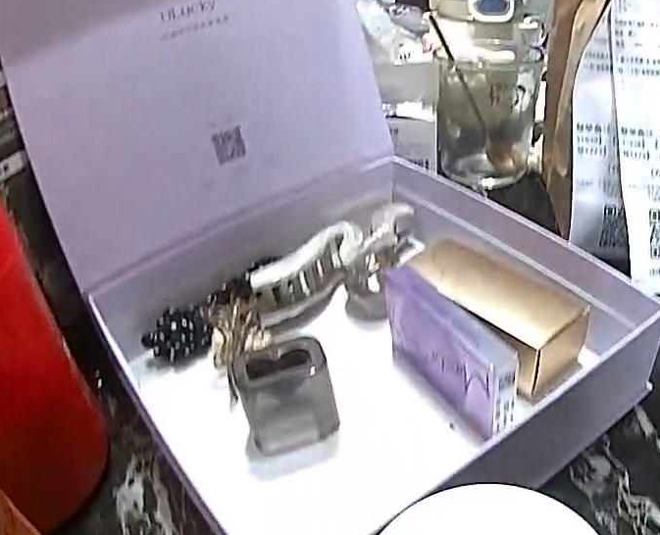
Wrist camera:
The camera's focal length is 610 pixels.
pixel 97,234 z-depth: 32.9 cm
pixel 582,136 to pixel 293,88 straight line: 18.2 cm
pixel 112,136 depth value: 32.7 cm
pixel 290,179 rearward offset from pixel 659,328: 12.6 cm
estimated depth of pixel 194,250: 35.7 cm
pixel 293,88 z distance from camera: 37.4 cm
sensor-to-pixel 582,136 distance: 35.0 cm
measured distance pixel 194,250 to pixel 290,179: 7.5 cm
